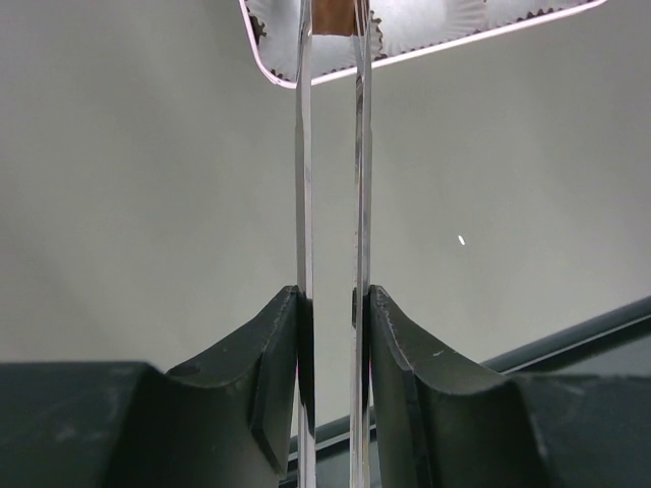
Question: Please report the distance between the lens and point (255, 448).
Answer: about 2.6 inches

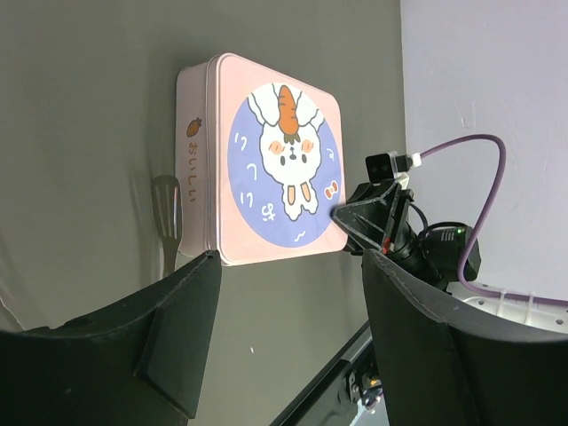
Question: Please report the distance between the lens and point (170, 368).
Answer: about 3.6 inches

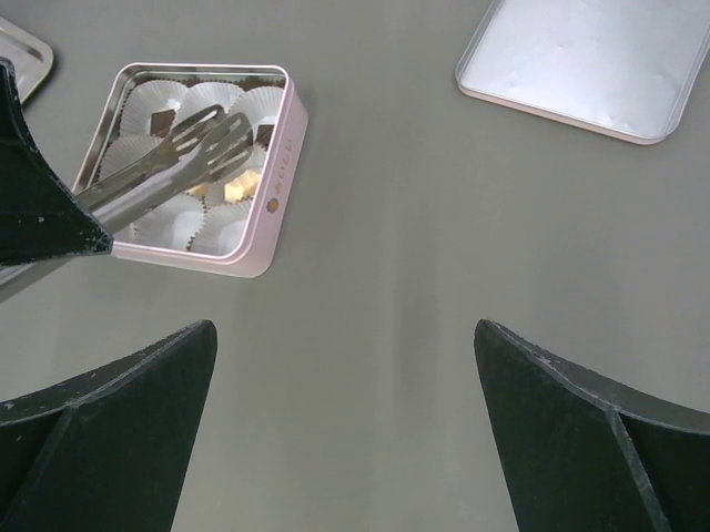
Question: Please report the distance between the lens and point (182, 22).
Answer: about 19.6 inches

